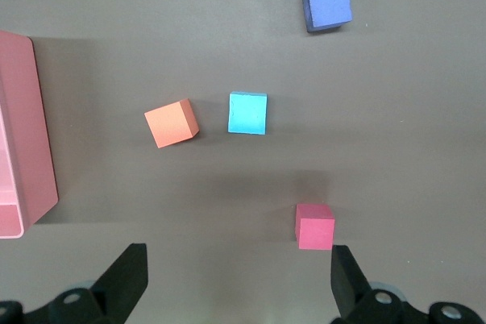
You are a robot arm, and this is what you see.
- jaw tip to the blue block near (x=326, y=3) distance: 0.401 m
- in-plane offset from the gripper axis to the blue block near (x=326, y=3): right by 0.107 m, up by 0.227 m
